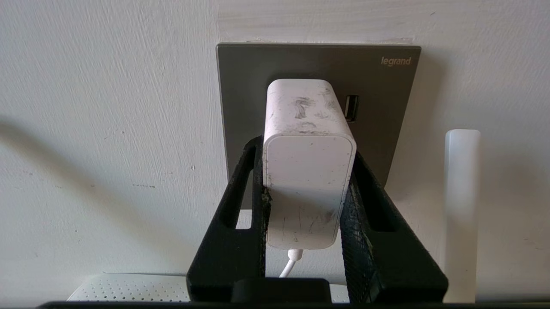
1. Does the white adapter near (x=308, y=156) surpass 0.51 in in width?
yes
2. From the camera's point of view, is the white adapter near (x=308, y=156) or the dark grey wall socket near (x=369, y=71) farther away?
the dark grey wall socket
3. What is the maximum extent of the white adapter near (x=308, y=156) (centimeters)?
7.2 cm
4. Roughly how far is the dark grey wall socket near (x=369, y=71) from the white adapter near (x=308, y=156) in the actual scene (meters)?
0.055 m
